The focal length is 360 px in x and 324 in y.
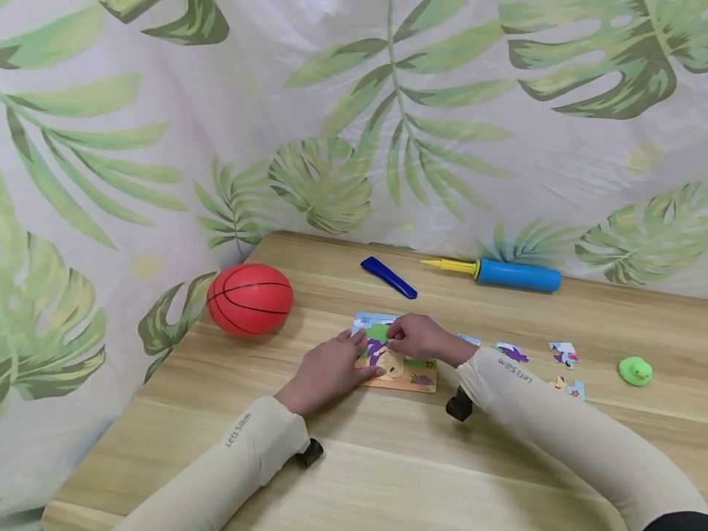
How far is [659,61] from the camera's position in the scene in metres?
0.394

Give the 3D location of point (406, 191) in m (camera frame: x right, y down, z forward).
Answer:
(0.096, -0.151, 0.650)

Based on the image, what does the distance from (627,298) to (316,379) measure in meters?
0.627

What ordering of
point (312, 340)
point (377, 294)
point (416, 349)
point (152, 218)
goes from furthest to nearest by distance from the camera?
point (377, 294) → point (312, 340) → point (152, 218) → point (416, 349)

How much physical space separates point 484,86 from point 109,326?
61.5 centimetres

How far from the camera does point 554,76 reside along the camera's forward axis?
1.460 ft

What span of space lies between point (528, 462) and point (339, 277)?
45.9 cm

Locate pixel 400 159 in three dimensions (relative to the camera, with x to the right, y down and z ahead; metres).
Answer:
(0.079, -0.196, 0.589)

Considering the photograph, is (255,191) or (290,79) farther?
(255,191)

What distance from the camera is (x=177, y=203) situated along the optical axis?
1.920ft

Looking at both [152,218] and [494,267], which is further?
[494,267]

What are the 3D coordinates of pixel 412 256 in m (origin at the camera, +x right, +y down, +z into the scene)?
(0.127, -0.022, 0.764)

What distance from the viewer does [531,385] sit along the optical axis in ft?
1.280

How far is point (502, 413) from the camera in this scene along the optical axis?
1.303ft

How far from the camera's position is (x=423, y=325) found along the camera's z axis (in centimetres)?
49.9

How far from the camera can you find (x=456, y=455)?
461 millimetres

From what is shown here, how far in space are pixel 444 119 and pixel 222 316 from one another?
0.464m

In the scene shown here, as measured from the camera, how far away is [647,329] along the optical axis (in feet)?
1.926

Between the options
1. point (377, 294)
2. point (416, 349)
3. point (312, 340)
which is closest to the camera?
point (416, 349)

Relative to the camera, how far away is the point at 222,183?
70.5 cm

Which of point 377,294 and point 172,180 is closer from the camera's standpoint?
point 172,180

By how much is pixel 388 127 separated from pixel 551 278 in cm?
43.8

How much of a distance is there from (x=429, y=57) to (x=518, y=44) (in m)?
0.116
